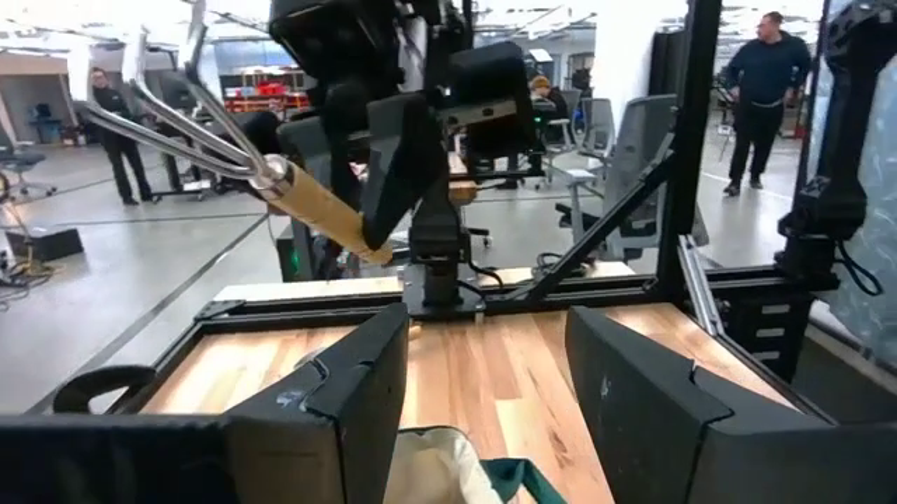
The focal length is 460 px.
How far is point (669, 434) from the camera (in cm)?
6.6
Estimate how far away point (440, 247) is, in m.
0.663
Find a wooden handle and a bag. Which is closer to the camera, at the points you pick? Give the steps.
Wooden handle: at (310, 202), depth ~ 18.3 cm
Bag: at (440, 475), depth ~ 27.8 cm
Depths: 18.3 < 27.8
Answer: wooden handle
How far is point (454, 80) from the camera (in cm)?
23.7
